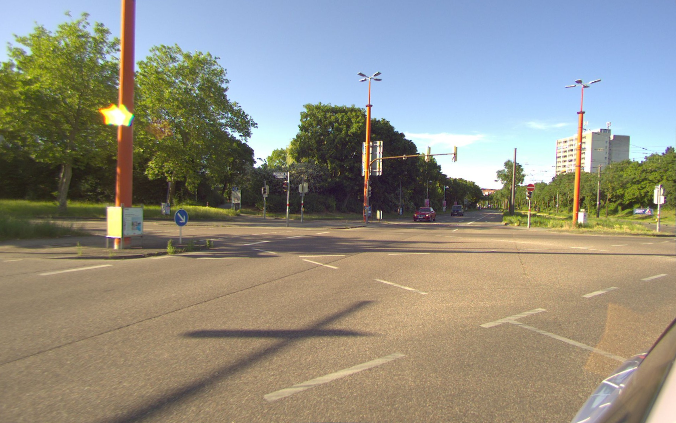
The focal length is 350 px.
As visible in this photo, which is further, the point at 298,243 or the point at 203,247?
the point at 298,243

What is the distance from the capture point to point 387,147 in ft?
149

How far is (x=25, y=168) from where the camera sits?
45.0 m

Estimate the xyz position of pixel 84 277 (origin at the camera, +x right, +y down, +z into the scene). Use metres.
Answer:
(-4.91, 1.33, 6.90)

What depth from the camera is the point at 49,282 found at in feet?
20.9

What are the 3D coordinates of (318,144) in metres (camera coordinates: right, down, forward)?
(-1.84, -7.29, 42.00)

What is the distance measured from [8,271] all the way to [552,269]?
12.0 m

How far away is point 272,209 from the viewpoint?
39.3 metres

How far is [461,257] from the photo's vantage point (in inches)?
410

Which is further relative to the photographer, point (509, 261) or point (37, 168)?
point (37, 168)

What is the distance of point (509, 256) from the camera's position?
10.7 meters

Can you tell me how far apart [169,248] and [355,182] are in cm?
3164

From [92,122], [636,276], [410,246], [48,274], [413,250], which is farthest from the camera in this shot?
[92,122]

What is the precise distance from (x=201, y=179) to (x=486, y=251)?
36249 millimetres

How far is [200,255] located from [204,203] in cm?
3244

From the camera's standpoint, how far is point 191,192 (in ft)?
135

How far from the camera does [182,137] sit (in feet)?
128

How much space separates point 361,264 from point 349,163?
3033cm

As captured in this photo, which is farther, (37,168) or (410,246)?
(37,168)

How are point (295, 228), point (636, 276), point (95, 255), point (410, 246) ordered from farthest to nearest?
point (295, 228) → point (410, 246) → point (95, 255) → point (636, 276)

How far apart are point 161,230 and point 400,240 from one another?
11564 mm

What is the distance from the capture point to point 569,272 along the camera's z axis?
8.18 meters

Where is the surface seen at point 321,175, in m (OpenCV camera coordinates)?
(-1.36, -3.70, 41.57)
